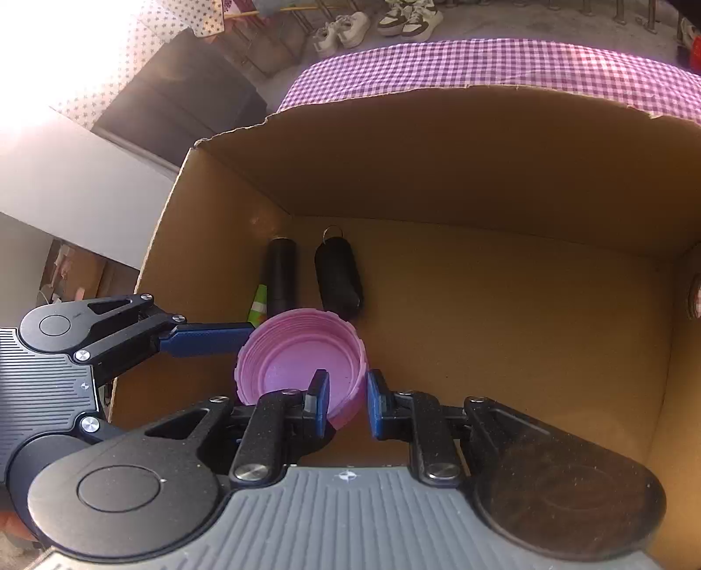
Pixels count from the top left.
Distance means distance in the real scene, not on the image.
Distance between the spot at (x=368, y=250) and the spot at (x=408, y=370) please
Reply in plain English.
Between the spot at (x=368, y=250) and the spot at (x=408, y=370), the distance is 87 mm.
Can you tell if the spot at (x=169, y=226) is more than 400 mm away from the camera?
no
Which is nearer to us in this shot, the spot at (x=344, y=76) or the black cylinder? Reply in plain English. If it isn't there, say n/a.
Between the spot at (x=344, y=76) and the black cylinder, the one that comes first in depth is the black cylinder.
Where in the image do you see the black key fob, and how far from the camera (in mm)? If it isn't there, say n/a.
(x=338, y=276), 218 mm
